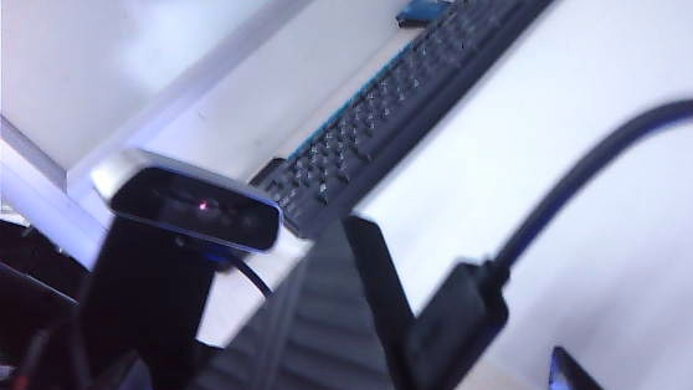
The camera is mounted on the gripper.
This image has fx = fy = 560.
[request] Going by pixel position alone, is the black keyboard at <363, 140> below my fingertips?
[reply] nope
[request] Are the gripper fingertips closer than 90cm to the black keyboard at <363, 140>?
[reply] yep
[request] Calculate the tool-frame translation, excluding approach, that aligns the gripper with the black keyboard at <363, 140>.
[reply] left: 3.4cm, then down: 17.5cm
